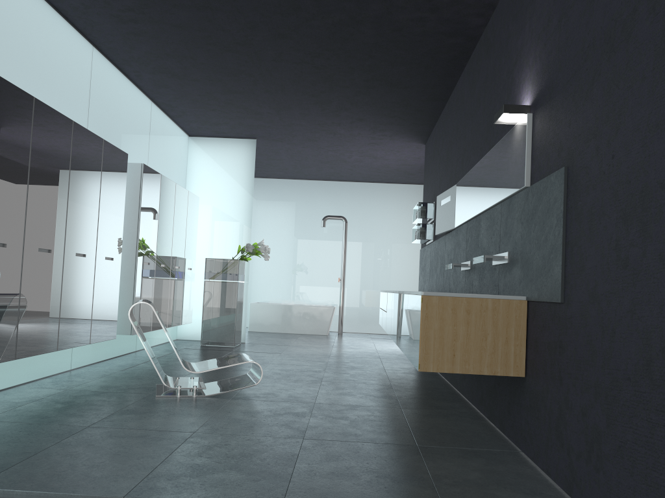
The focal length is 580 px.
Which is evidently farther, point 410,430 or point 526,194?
point 410,430

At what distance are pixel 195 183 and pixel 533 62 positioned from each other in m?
7.63

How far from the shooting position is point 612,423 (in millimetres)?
2673

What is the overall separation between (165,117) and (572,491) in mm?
8282

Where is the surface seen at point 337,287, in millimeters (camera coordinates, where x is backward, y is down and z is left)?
(-14321, 649, -121)

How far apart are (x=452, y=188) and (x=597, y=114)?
13.4 feet

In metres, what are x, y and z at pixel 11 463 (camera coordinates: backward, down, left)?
(-3.24, 1.14, 1.81)

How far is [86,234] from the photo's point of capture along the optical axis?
592 cm

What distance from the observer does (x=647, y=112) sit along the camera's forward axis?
2.48 metres

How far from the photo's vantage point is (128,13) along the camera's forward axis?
19.3 feet

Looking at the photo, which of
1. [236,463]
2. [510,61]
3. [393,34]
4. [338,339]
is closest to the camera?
[236,463]

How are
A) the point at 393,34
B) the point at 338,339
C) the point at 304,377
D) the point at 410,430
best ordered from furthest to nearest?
the point at 338,339 > the point at 304,377 > the point at 393,34 > the point at 410,430

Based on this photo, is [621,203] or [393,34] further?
[393,34]

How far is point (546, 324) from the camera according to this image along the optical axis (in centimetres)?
362

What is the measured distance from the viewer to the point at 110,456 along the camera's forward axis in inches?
136

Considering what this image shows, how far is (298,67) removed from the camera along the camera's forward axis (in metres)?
7.11

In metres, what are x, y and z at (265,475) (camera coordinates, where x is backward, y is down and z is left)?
(-3.25, 1.21, 0.38)

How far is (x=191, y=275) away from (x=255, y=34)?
480cm

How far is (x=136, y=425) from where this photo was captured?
13.8ft

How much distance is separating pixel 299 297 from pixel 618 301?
11892 mm

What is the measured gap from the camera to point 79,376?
6192mm

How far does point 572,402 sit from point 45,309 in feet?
14.5

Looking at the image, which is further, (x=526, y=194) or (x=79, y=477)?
(x=526, y=194)
